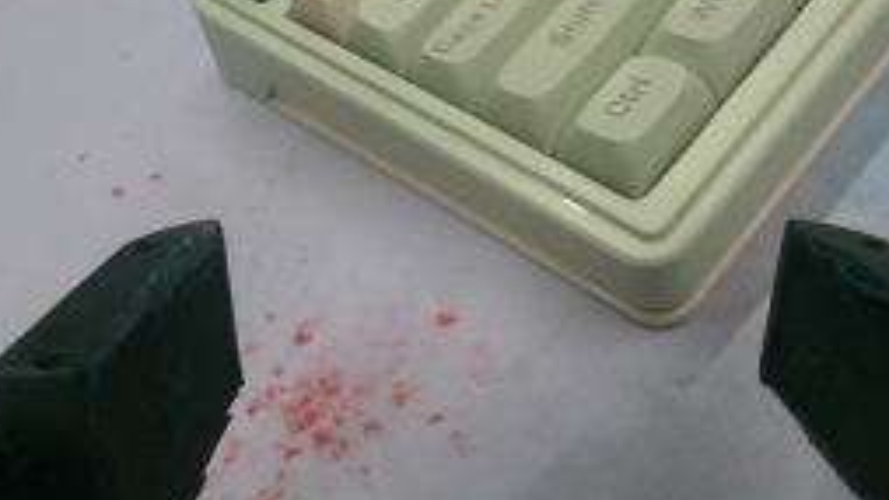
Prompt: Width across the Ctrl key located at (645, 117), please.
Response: 2.2 centimetres

